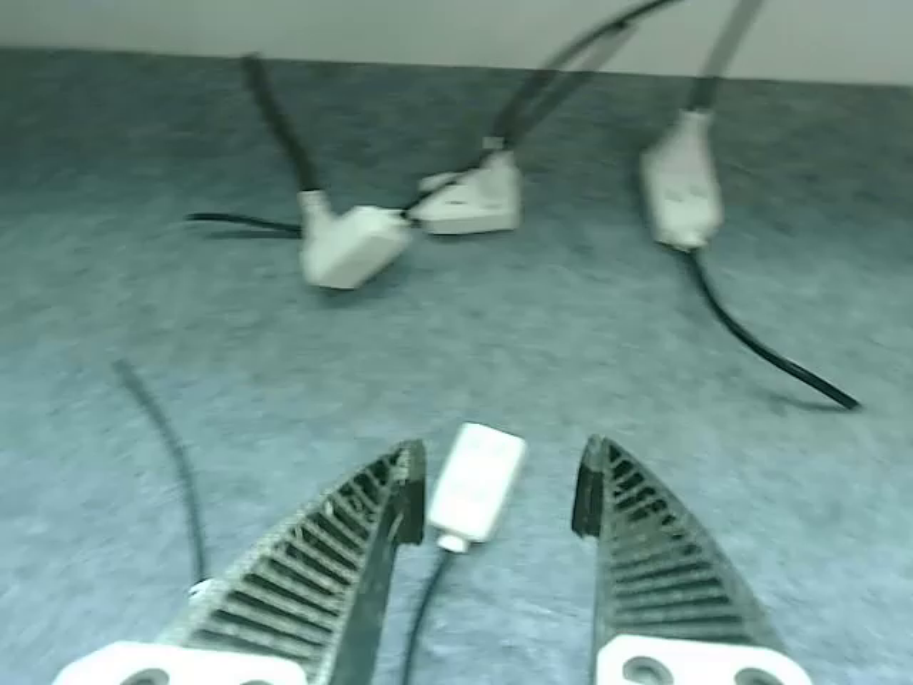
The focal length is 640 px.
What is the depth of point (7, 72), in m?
0.472
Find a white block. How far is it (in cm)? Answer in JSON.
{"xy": [471, 207], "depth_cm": 35.4}
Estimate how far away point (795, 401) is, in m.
0.312
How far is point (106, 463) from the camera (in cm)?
35.4
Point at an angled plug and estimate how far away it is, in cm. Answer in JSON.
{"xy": [350, 244], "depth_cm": 34.1}
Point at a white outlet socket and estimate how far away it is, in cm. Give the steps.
Position in the image: (480, 484)
Edges: (447, 548), (498, 430)
Span in pixels = sqrt((498 - 447)^2 + (548 - 430)^2) = 129 px
Real span ≈ 6.1 cm
Distance from the camera = focal length * real span / span in pixels = 640 * 6.1 / 129 = 30.3 cm
